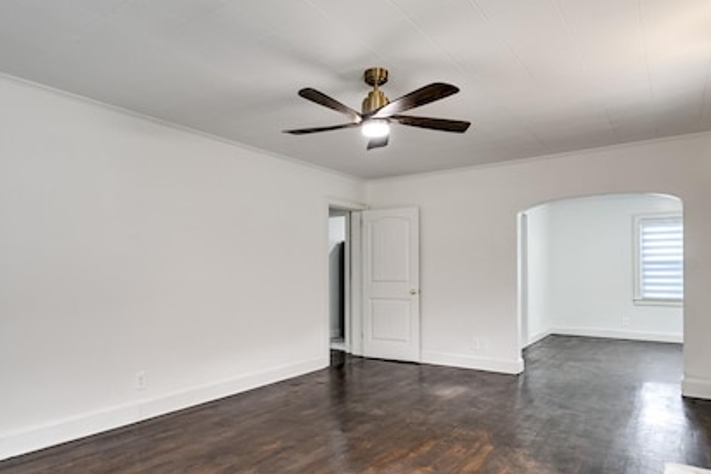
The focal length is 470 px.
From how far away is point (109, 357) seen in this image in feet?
11.3

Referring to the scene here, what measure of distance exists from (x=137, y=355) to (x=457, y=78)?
3199mm

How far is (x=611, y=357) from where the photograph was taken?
659cm

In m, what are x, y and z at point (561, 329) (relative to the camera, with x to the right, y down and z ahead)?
(3.70, 1.73, 8.80)

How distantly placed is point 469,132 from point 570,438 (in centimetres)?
270

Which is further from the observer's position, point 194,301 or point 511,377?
point 511,377

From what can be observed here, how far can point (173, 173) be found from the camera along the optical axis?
4.12 metres

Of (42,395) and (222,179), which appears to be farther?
(222,179)

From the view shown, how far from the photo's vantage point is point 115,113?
3.67 m

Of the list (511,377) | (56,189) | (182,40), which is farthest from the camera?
(511,377)

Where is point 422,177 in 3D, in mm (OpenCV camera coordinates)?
(849, -749, 6378)

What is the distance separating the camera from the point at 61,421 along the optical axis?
3093 mm

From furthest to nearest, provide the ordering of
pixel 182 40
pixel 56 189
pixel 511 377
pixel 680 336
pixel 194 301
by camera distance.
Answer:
pixel 680 336, pixel 511 377, pixel 194 301, pixel 56 189, pixel 182 40

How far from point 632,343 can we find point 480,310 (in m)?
3.53

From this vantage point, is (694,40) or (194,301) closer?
(694,40)

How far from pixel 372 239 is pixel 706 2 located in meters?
4.41

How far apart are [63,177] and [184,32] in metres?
1.55

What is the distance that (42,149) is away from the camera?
3202 mm

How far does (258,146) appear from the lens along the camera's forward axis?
192 inches

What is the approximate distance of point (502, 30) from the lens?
9.04ft

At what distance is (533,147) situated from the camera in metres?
5.20

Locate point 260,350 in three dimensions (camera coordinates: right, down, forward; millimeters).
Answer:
(-1032, 1223, 4862)

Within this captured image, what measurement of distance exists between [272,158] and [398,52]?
8.48ft
